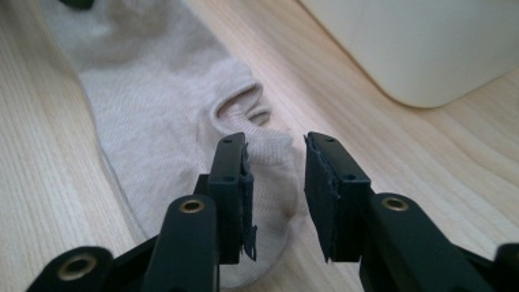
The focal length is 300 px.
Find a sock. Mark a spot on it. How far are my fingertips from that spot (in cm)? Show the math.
Where the fingertips would meet: at (275, 153), depth ≈ 11.2 cm
Sock: at (161, 109), depth ≈ 15.0 cm
Forward = object depth - fingertip depth = 15.0 - 11.2 = 3.8 cm
Right of the fingertips ≈ -5.5 cm
Down from the fingertips ≈ -2.0 cm
Straight-line distance = √(forward² + right² + down²) = √(3.8² + (-5.5)² + (-2.0)²) = 7.0 cm
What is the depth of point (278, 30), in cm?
19.5
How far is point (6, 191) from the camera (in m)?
0.14
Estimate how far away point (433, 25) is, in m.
0.12
